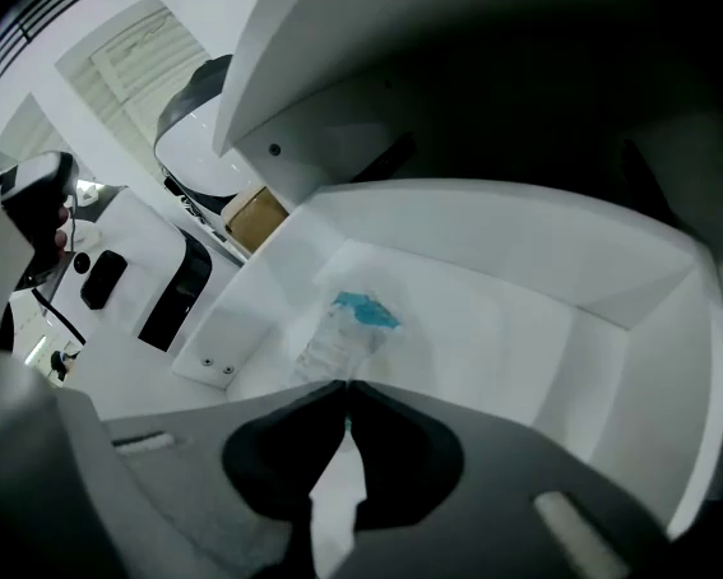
Query: distance camera the surface at (306, 249)
Measure in meters. No need to be exact.
Result: 0.25
Query: Range to the surface at (200, 191)? Measure in meters. No need to be exact.
Result: 0.47
Query: Work out how far the surface at (306, 249) is from the surface at (259, 214). Measure in meters. No need to be exact.
Result: 0.15
Query: For the log: distance between the surface at (217, 290) and the surface at (200, 191)? Measure in meters. No need to be exact.
Result: 0.34
Query: Is the surface at (259, 214) less than 0.6 metres away from where the picture was taken?
Result: yes
Query: Give me the range from the camera to the surface at (209, 267). Measure in meters. No need to be exact.
Result: 0.53
